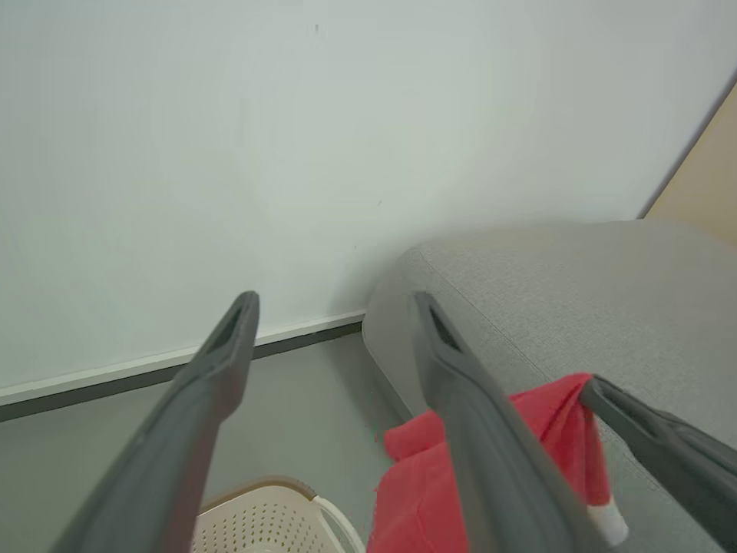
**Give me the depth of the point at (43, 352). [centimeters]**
48 cm

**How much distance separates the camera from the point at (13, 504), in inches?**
16 in

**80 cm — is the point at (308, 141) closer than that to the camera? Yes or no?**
yes

